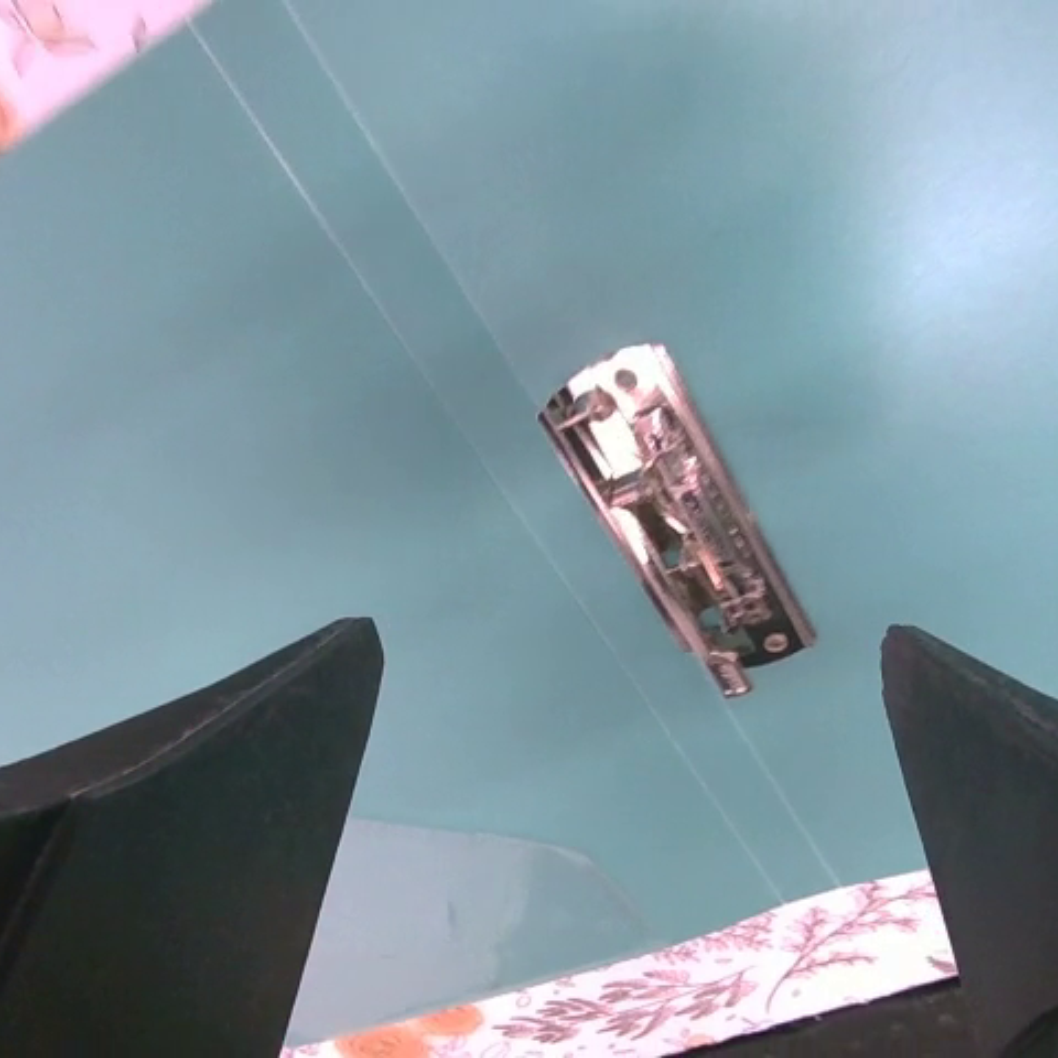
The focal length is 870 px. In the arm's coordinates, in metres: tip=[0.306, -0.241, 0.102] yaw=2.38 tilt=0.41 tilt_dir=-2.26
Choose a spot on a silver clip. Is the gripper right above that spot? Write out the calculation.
Silver clip: pixel (624, 428)
Where the gripper would land: (642, 460)
Gap right in the image ≈ -0.004 m
Gap up in the image ≈ 0.009 m
Image right, in the arm's axes = (cos(yaw), sin(yaw)) = (cos(2.38), sin(2.38)) = (-0.724, 0.690)
Image up, in the arm's axes = (-sin(yaw), cos(yaw)) = (-0.690, -0.724)
Move = gap right · image right + gap up · image up = -0.004 · (-0.724, 0.690) + 0.009 · (-0.690, -0.724) = (-0.003, -0.009) m
Target = tip + move = (0.306, -0.241) + (-0.003, -0.009) = (0.303, -0.250) m
Length of the move = √((-0.003)² + (-0.009)²) = 0.009 m
Lined up (within 0.02 m)? 0.009 < 0.02, so yes
